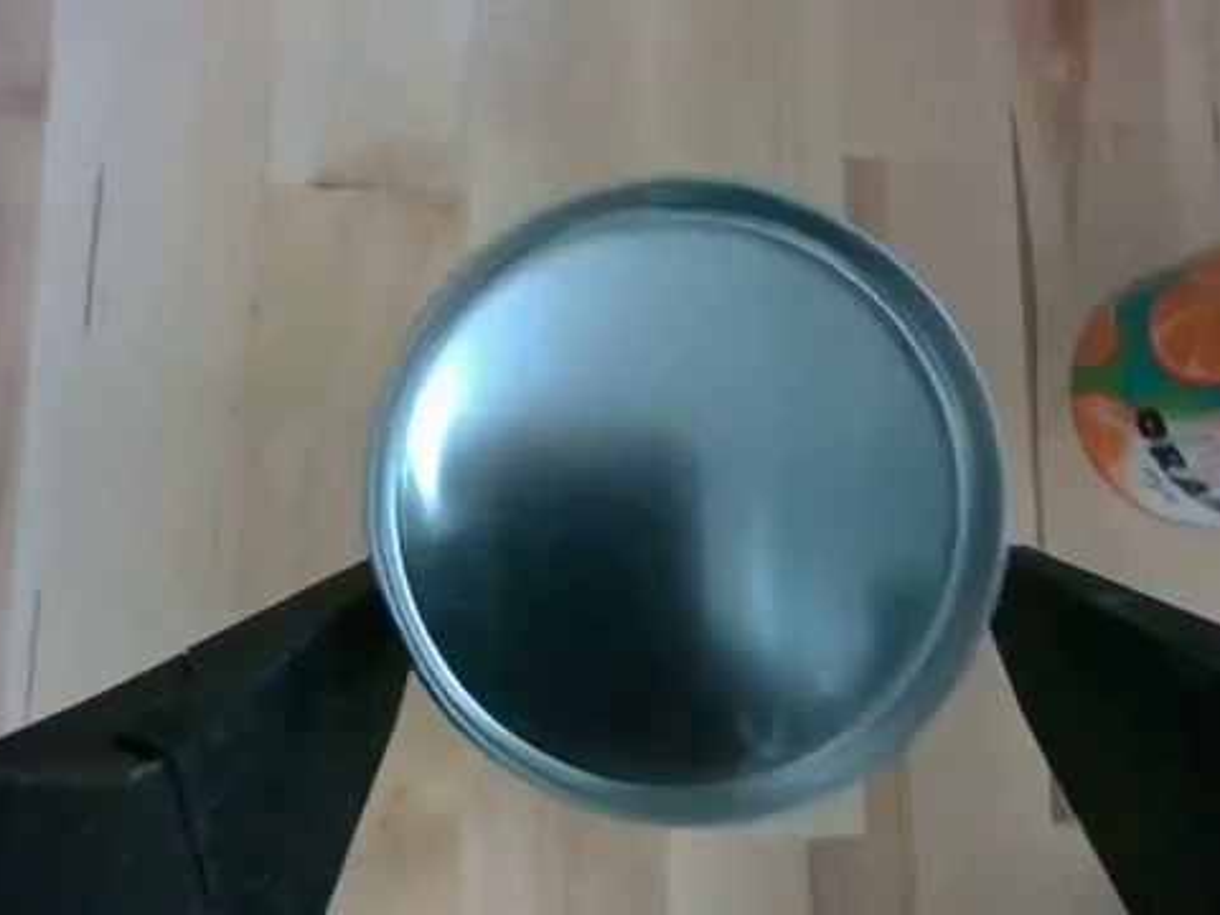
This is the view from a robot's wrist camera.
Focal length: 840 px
| the silver-topped round tin can at column 684, row 496 est. width | 7.1 centimeters |
| closer to viewer the wooden table at column 171, row 303 vs the silver-topped round tin can at column 684, row 496 | the silver-topped round tin can |
